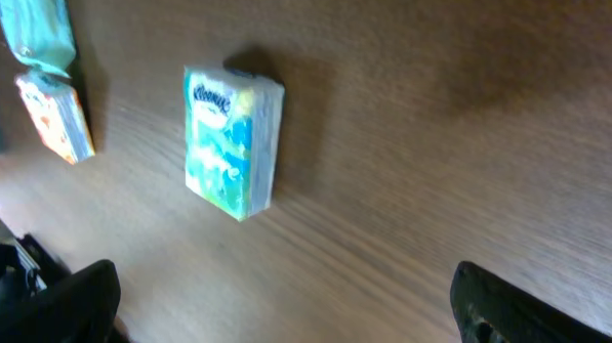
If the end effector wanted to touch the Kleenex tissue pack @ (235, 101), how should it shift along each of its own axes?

left 2.2 centimeters, up 3.0 centimeters and forward 8.3 centimeters

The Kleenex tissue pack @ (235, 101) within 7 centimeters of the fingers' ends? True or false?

false

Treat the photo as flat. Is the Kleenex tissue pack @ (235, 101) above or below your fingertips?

above

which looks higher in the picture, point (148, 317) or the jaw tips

the jaw tips

